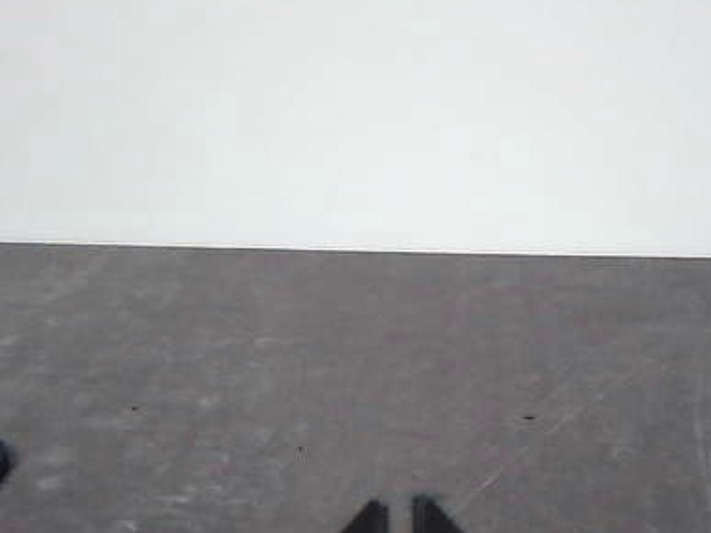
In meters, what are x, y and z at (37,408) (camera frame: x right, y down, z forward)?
(-0.181, 0.082, 0.480)

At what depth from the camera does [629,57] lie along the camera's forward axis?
686mm

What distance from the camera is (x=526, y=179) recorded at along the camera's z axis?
0.724m

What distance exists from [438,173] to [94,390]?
0.355m

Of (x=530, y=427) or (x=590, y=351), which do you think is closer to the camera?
(x=530, y=427)

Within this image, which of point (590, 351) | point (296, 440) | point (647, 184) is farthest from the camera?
point (647, 184)

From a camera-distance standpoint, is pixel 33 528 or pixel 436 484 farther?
pixel 436 484

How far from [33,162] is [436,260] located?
1.171ft

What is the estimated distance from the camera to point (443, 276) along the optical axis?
691 mm

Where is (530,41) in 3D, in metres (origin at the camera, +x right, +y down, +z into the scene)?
(0.142, -0.183, 0.686)

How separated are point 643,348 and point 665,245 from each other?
0.684 feet

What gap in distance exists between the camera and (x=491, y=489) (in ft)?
1.324

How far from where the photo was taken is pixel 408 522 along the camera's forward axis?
1.240 feet

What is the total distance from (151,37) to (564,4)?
13.15 inches

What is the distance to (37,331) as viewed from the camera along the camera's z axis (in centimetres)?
58.2

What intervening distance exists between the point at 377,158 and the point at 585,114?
0.179m

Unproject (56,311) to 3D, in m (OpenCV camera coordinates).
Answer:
(-0.217, 0.033, 0.618)

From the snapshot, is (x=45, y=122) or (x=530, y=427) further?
(x=45, y=122)

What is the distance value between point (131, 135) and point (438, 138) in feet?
0.856

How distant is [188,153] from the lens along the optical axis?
2.402ft

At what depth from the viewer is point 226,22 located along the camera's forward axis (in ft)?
2.278

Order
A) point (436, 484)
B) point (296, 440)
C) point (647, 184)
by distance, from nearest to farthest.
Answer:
1. point (436, 484)
2. point (296, 440)
3. point (647, 184)

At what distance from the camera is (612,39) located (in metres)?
0.682
